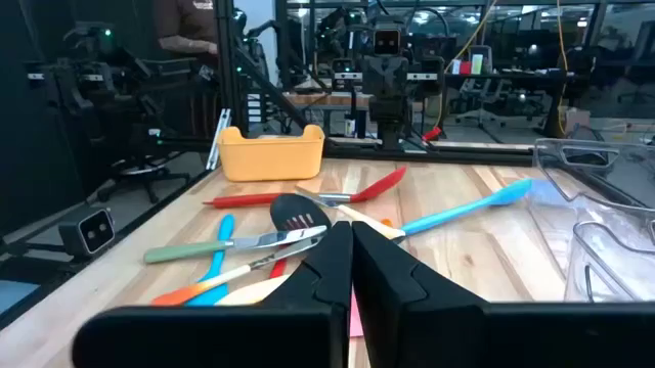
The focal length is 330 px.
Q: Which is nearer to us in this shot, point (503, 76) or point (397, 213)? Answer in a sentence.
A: Comparing point (503, 76) and point (397, 213), the smaller distance from the camera belongs to point (397, 213).
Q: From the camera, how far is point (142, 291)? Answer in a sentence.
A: The range from the camera to point (142, 291) is 0.346 metres.
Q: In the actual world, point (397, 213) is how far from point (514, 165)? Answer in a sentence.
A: Point (397, 213) and point (514, 165) sit about 0.374 metres from each other.
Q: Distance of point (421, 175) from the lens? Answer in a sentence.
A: The camera sees point (421, 175) at a depth of 0.667 metres.
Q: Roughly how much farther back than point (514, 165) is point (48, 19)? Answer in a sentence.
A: The depth gap between point (514, 165) and the farther point (48, 19) is 1.057 metres.
